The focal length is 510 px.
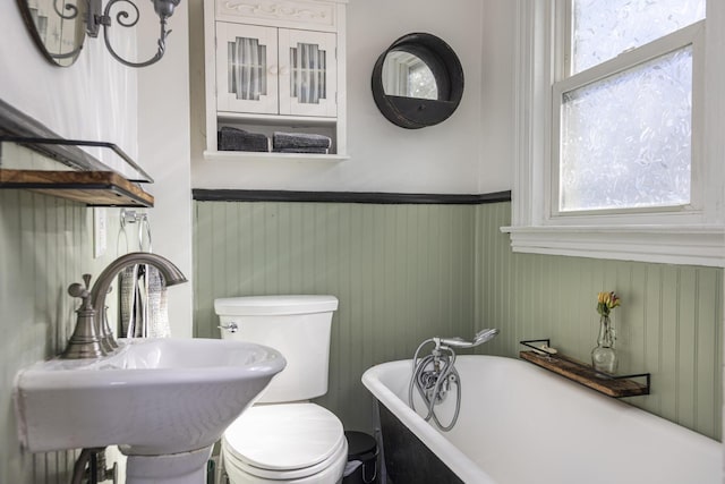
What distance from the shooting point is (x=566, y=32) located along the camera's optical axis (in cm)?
210

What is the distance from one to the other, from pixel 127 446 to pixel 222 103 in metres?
1.54

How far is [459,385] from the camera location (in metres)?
2.07

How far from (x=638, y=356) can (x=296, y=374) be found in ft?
4.24

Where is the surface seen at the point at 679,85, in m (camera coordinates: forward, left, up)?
(1.59, -0.99, 0.49)

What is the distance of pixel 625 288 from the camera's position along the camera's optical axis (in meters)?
1.73

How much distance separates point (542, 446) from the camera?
187cm

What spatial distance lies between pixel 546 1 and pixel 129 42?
168cm

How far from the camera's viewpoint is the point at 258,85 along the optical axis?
7.10 feet

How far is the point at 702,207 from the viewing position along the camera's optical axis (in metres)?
1.50

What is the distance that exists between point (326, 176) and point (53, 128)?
5.02 ft

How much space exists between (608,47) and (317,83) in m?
1.16

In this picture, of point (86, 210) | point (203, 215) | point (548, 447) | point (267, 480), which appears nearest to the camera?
point (86, 210)

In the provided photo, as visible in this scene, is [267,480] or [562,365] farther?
[562,365]

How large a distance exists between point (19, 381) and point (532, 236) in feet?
6.13

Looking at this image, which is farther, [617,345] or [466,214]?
[466,214]

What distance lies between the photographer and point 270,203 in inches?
93.0

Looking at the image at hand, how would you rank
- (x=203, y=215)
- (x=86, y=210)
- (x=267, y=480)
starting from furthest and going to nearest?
(x=203, y=215), (x=267, y=480), (x=86, y=210)

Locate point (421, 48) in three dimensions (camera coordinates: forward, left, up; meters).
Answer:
(2.52, -0.30, 0.96)

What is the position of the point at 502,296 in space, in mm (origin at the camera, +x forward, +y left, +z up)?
(2441, -672, -261)

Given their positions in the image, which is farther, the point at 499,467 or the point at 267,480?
the point at 499,467

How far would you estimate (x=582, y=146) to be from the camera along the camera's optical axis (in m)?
2.03

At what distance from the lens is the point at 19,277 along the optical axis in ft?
2.57
